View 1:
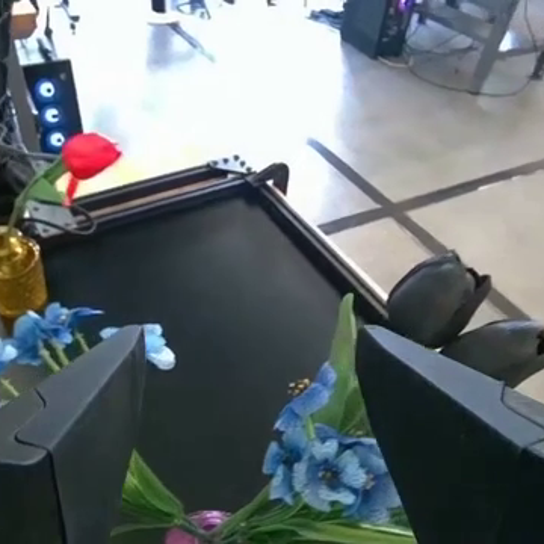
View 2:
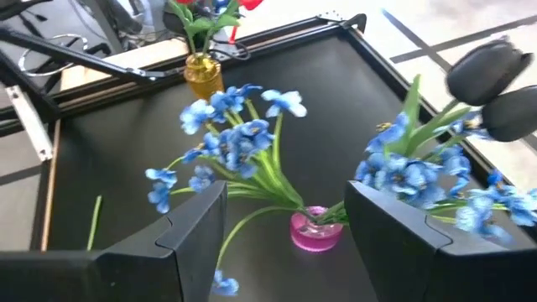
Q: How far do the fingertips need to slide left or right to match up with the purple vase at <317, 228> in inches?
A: right: 2.2
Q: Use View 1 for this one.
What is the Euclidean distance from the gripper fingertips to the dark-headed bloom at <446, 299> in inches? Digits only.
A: 5.6
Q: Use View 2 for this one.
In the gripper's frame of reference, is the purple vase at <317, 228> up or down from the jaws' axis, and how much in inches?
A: down: 6.5
